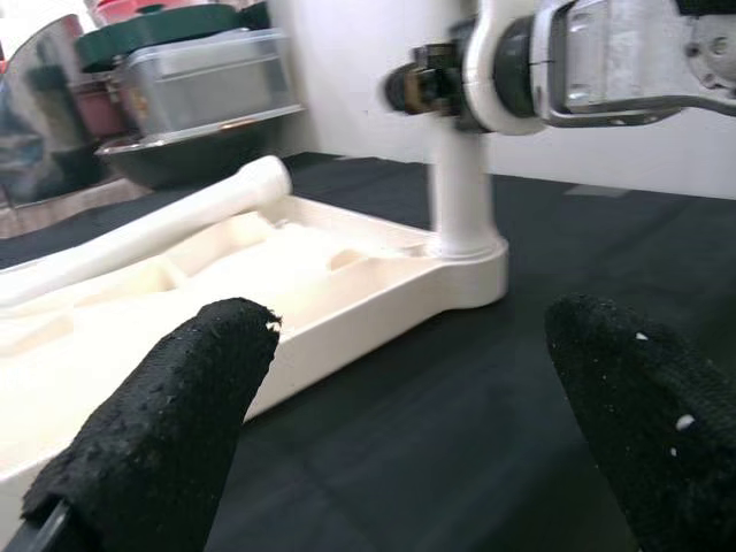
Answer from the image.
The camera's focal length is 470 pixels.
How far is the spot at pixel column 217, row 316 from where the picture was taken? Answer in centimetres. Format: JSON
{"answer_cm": 8.1}

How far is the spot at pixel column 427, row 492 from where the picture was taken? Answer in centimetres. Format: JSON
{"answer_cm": 19.0}

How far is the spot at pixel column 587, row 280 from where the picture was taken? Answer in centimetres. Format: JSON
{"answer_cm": 32.4}

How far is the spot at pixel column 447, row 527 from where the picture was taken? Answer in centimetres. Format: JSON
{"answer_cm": 17.5}

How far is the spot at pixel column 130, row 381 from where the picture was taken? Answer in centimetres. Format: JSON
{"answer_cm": 6.6}

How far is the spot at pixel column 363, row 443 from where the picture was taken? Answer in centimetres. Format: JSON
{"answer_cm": 21.6}

